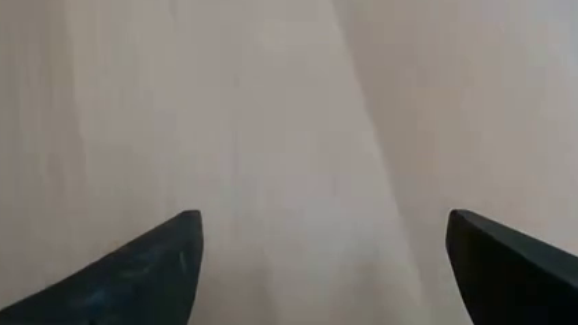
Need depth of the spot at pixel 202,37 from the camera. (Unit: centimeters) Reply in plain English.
The camera is 15.3 centimeters from the spot at pixel 202,37.
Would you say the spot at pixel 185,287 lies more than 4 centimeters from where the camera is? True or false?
true
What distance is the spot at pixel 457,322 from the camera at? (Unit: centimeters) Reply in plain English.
Approximately 13.4 centimeters.
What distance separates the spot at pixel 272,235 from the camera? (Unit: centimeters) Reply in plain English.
It's 13.6 centimeters away.
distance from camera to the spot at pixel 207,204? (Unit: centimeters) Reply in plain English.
Its depth is about 13.6 centimeters.
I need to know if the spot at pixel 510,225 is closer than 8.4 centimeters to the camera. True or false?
false
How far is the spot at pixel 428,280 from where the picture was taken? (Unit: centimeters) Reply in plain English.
I'd estimate 13.7 centimeters.
